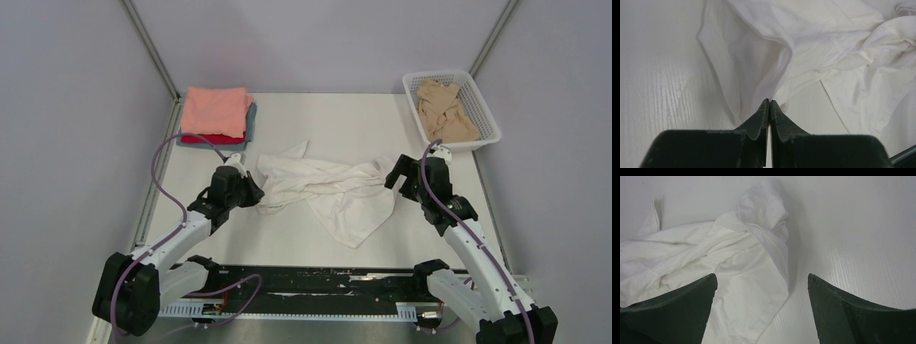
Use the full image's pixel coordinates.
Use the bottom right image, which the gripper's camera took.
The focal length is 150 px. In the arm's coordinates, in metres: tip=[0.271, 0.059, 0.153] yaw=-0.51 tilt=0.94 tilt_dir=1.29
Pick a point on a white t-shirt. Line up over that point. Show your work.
White t-shirt: at (735, 263)
Where the gripper would land: (781, 272)
Gap right in the picture ≈ -0.108 m
Gap up in the picture ≈ 0.014 m
Picture right, in the arm's axes = (cos(yaw), sin(yaw)) = (cos(-0.51), sin(-0.51)) = (0.873, -0.488)
Picture up, in the arm's axes = (-sin(yaw), cos(yaw)) = (0.488, 0.873)
Move = gap right * picture right + gap up * picture up = -0.108 * (0.873, -0.488) + 0.014 * (0.488, 0.873) = (-0.087, 0.065) m
Goal = tip + move = (0.271, 0.059) + (-0.087, 0.065) = (0.184, 0.124) m
Distance to move = sqrt((-0.087)^2 + 0.065^2) = 0.109 m
Already lined up (within 0.02 m)? 0.109 >= 0.02, so no
